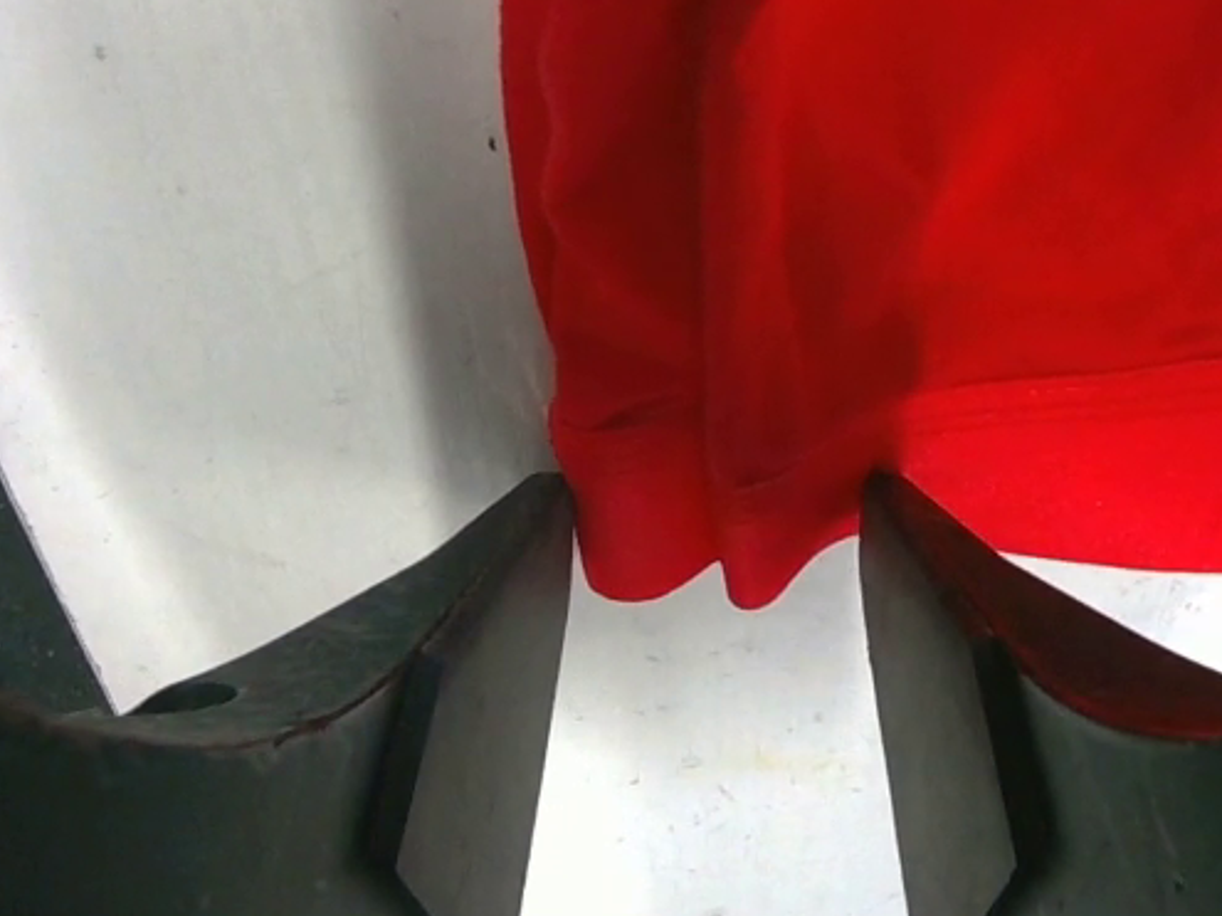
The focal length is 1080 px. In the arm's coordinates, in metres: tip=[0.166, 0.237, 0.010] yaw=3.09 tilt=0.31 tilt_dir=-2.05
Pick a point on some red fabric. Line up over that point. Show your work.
Red fabric: pixel (1151, 127)
Spot straight below the gripper: (710, 490)
Offset right in the image ≈ 0.050 m
Offset up in the image ≈ 0.053 m
Image right, in the arm's axes = (cos(yaw), sin(yaw)) = (cos(3.09), sin(3.09)) = (-0.999, 0.052)
Image up, in the arm's axes = (-sin(yaw), cos(yaw)) = (-0.052, -0.999)
Move = offset right × image right + offset up × image up = 0.050 × (-0.999, 0.052) + 0.053 × (-0.052, -0.999) = (-0.053, -0.050) m
New position = tip + move = (0.166, 0.237) + (-0.053, -0.050) = (0.113, 0.187) m
Distance to move = √((-0.053)² + (-0.050)²) = 0.073 m
Already lined up (within 0.02 m)? 0.073 ≥ 0.02, so no
